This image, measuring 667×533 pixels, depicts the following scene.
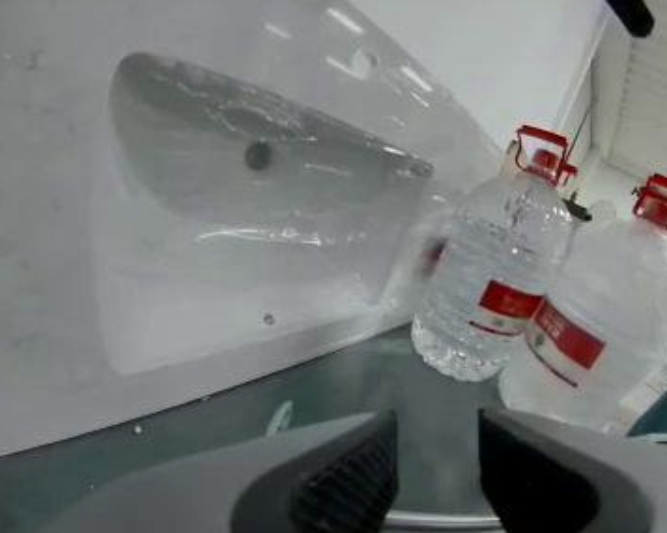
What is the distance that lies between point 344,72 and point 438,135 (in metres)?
0.21

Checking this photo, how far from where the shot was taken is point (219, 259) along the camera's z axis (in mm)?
349

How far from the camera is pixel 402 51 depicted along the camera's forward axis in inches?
11.72

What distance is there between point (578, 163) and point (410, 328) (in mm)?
5040

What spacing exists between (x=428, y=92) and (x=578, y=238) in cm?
39.2

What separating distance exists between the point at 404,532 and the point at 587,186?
261.21 inches

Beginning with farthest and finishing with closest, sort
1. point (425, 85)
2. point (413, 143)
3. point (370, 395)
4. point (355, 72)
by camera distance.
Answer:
point (370, 395) → point (413, 143) → point (425, 85) → point (355, 72)

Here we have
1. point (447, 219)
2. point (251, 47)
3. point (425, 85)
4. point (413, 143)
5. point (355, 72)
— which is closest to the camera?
point (251, 47)

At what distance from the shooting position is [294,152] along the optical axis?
1.045 ft

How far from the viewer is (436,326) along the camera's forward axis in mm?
550

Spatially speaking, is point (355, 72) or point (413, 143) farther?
point (413, 143)

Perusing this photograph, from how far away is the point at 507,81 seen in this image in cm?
79.7

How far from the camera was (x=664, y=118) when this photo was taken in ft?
5.78

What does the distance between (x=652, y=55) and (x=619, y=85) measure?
0.80m

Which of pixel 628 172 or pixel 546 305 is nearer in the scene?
pixel 546 305

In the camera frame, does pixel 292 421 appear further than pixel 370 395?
No

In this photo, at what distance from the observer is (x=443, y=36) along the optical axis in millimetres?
554

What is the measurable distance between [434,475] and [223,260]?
0.41 meters

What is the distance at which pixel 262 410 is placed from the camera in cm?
41.3

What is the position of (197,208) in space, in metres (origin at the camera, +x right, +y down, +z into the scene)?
(-0.142, -0.058, 0.299)

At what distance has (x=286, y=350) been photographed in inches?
19.15

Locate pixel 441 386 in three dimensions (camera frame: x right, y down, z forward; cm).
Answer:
(21.2, 25.4, 52.7)

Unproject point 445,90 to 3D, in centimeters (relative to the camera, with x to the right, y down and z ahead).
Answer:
(15.2, -27.6, 37.2)
